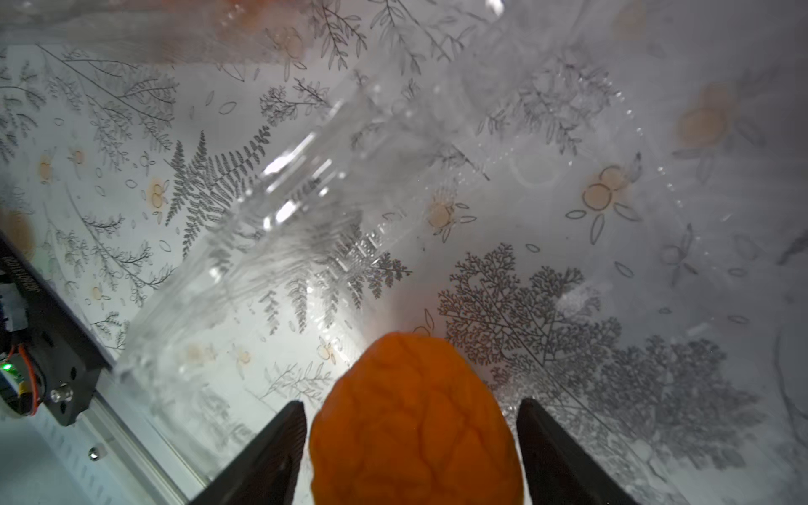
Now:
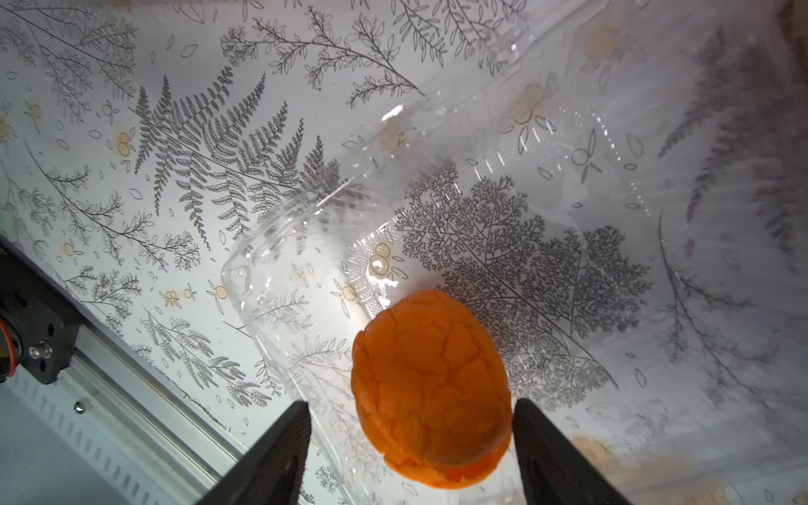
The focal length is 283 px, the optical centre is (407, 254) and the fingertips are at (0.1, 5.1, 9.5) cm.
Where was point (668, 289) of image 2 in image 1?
[786, 426]
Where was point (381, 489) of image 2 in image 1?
out of view
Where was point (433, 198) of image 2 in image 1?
[484, 284]
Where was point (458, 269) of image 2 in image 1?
[510, 366]
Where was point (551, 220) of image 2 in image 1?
[630, 324]
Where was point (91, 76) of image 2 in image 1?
[131, 127]
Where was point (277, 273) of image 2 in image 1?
[301, 344]
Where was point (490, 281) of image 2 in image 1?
[548, 385]
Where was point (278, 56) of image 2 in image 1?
[319, 118]
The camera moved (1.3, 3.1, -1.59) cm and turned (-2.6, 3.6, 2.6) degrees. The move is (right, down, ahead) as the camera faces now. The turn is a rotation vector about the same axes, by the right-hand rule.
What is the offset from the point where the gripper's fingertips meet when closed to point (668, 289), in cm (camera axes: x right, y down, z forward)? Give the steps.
Same point in image 1: (786, 426)
Lens distortion: small
Without the rotation = (786, 426) rotated by (2.6, -3.6, -2.6) degrees = (739, 382)
Parallax in y = 382 − 289 = 93 px
Pixels from centre = 382 − 254 = 128 px
Depth = (focal length × move down − pixels from centre × move ahead) / parallax = (283 × 3.1 − 128 × (-1.59)) / 93 = (877.3 − (-203.52)) / 93 = 1080.82 / 93 = 11.6 cm
Right of the camera = (x − centre x) × depth / focal length = (668 − 407) × 11.6 / 283 = 10.7 cm
Down from the camera = (y − centre y) × depth / focal length = (289 − 254) × 11.6 / 283 = 1.4 cm
Offset = (right, down, depth) − fingertips = (10.7, 1.4, 11.6) − (0.1, 5.1, 9.5) = (10.6, -3.7, 2.1) cm
Would the fingertips close on that exact spot? no
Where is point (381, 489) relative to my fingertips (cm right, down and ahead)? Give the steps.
Same point in image 1: out of view, so can't triangulate
Estimated depth ≈ 17.5 cm
Right of the camera ≈ -1.6 cm
Down from the camera ≈ 13.6 cm
Offset = (right, down, depth) − fingertips = (-1.6, 13.6, 17.5) − (0.1, 5.1, 9.5) = (-1.7, 8.5, 8.0) cm
Would the fingertips close on that exact spot? no
